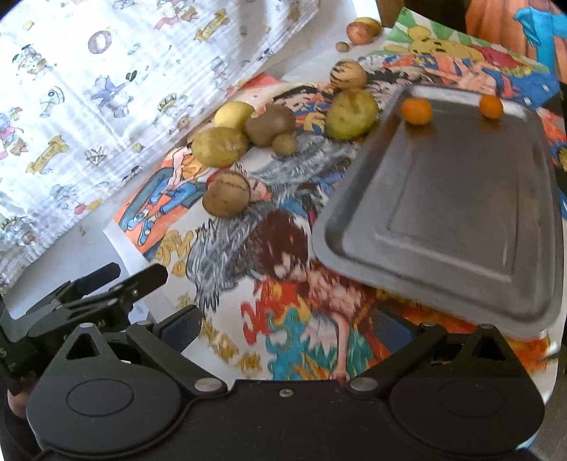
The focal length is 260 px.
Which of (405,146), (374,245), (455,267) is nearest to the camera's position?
(455,267)

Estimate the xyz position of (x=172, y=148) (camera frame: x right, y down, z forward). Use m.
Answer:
(-0.190, -0.160, 0.394)

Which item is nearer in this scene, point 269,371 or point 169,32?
point 269,371

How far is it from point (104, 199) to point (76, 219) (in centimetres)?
5.8

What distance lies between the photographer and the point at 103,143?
287mm

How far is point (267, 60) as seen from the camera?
0.418 metres

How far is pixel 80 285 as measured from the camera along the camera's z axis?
212mm

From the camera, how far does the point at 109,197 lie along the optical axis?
34.8 cm

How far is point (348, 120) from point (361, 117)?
0.014 meters

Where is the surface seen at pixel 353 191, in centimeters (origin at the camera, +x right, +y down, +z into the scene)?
(5.9, -4.7, 22.6)

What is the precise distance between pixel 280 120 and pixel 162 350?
10.99 inches

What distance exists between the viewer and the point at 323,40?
18.52 inches

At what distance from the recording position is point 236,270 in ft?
0.708

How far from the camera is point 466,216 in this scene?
0.598ft

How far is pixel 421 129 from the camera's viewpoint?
0.822 feet

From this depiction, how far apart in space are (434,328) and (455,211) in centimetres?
15.2

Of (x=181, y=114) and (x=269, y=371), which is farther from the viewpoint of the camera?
(x=181, y=114)

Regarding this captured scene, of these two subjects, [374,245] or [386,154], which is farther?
[386,154]

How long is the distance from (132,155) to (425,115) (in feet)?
1.285

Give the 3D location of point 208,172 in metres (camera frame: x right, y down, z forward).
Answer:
(-0.105, -0.096, 0.336)

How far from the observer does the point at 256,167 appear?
301 millimetres

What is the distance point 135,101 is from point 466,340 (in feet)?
1.372

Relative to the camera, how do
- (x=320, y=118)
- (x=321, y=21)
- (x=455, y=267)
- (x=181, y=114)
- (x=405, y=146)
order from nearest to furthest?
(x=455, y=267)
(x=405, y=146)
(x=320, y=118)
(x=181, y=114)
(x=321, y=21)
